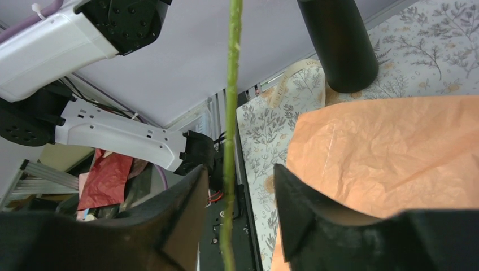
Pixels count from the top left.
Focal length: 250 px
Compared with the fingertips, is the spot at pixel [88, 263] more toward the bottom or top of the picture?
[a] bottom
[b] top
a
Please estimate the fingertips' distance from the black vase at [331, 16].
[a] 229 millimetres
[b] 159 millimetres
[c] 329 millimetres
c
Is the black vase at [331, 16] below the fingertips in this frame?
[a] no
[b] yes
a
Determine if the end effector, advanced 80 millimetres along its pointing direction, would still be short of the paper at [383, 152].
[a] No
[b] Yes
b
